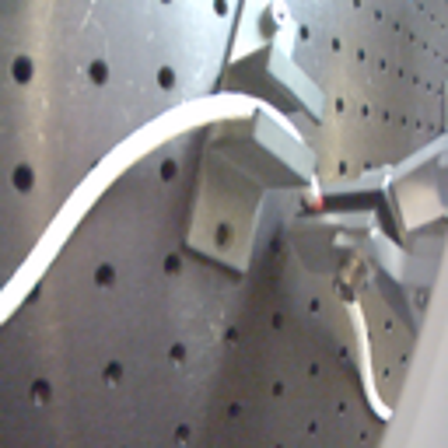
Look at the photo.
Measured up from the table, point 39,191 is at 0.0 centimetres.
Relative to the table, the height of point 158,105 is 0.0 centimetres.
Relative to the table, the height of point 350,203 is 3.8 centimetres.
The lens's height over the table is 11.1 centimetres.
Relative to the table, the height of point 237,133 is 1.9 centimetres.
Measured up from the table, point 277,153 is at 2.8 centimetres.
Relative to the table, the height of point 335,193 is 3.2 centimetres.
